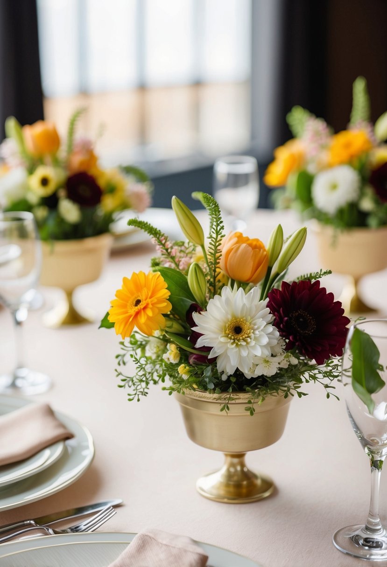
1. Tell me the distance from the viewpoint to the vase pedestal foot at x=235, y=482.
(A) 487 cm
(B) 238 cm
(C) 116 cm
C
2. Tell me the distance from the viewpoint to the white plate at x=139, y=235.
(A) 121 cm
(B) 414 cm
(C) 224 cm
C
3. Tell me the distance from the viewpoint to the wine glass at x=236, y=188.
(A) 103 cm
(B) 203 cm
B
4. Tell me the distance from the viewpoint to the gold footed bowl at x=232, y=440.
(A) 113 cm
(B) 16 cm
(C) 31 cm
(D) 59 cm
A
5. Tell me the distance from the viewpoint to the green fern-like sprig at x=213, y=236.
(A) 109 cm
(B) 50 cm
A
